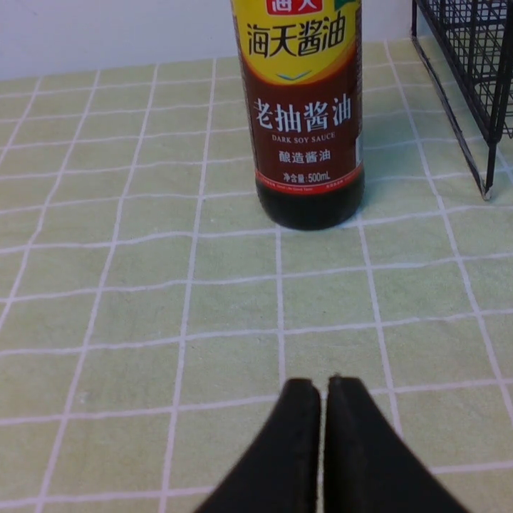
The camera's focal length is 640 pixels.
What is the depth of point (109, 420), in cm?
28.1
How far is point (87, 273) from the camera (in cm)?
35.3
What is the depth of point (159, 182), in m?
0.416
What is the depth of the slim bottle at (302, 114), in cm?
33.9
